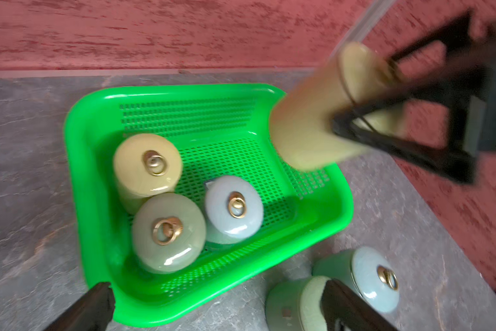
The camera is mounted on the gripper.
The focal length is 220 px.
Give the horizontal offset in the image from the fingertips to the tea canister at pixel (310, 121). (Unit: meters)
0.079 m right

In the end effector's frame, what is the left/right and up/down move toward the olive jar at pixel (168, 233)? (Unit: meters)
0.052 m left / 0.074 m down

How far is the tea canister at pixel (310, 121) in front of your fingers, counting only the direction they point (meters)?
0.121 m

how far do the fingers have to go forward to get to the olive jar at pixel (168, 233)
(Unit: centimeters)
11.3 cm

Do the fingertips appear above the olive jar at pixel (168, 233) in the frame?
no

